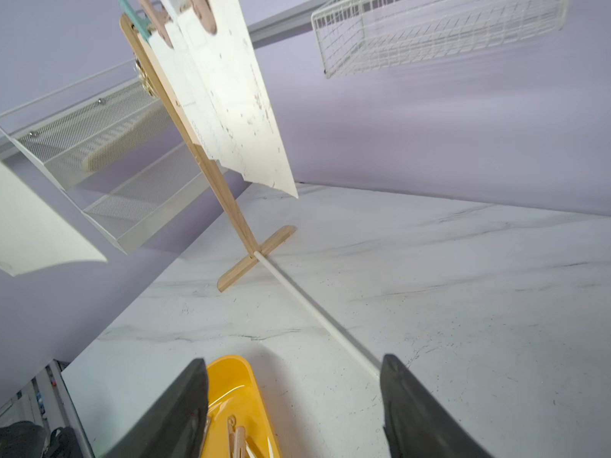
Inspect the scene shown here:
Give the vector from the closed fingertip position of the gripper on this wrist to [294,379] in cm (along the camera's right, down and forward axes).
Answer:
(-1.3, 16.9, 30.7)

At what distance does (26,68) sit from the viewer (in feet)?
1.500

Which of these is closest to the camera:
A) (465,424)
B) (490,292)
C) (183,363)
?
(465,424)

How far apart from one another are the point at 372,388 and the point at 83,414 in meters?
0.528

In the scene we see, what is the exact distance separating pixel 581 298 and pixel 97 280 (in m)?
0.929

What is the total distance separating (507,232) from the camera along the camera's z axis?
48.0cm

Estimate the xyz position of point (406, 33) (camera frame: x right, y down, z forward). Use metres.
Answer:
(0.171, -0.309, 0.440)

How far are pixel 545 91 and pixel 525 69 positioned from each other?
44 mm

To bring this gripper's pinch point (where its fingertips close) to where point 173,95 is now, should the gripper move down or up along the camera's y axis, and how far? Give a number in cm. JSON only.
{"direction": "up", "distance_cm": 21.8}

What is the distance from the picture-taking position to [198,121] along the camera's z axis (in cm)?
31.6

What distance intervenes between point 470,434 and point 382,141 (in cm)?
50.7

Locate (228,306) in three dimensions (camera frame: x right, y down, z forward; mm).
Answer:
(-165, 153, 541)

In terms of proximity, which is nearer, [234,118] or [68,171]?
[234,118]

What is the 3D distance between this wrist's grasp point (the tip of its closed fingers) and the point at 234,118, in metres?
0.215

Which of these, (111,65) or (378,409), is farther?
(111,65)

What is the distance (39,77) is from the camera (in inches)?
18.58

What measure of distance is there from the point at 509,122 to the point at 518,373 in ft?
1.209

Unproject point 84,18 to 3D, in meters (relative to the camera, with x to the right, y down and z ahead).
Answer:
(-0.469, -0.415, 0.508)

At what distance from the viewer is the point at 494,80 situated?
1.417 ft

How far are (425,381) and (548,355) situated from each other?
149 mm

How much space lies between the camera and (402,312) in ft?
1.412

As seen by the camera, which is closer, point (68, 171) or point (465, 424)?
point (465, 424)

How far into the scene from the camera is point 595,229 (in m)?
0.438

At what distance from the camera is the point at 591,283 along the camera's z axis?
386mm

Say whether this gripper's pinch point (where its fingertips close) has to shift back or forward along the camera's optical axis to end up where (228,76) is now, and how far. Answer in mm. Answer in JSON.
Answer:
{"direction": "forward", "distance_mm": 112}

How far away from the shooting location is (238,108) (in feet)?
0.741

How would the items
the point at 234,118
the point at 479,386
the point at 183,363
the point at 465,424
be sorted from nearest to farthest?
the point at 234,118
the point at 465,424
the point at 479,386
the point at 183,363
